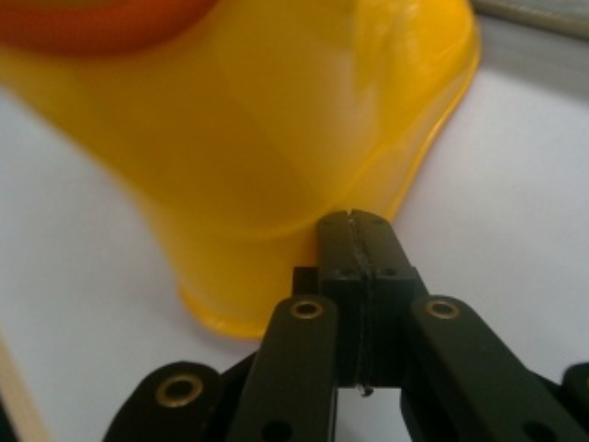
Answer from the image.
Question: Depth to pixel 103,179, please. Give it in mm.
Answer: 202 mm

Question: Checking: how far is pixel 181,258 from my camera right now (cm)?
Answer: 15.8 cm

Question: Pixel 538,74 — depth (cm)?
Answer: 18.6 cm

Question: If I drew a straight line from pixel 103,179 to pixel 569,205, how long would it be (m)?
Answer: 0.205 m

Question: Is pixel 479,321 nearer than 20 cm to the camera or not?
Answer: yes

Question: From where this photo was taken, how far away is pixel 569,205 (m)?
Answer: 0.142 m

